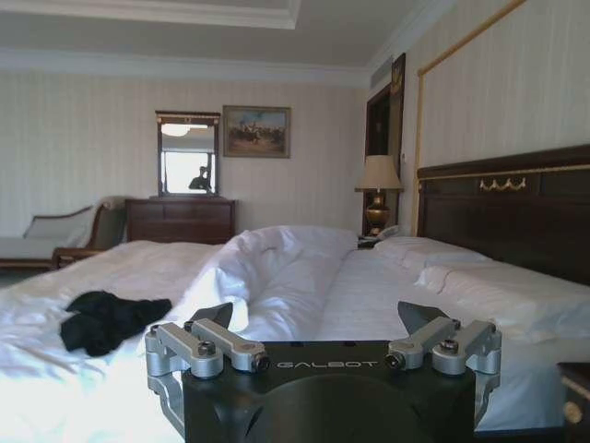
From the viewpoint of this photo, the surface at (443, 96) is 257 cm away.
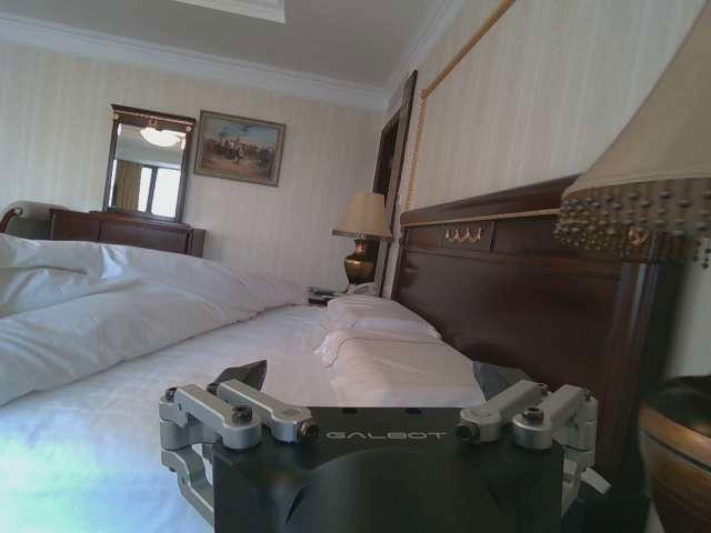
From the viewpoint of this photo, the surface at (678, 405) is 40 cm away.
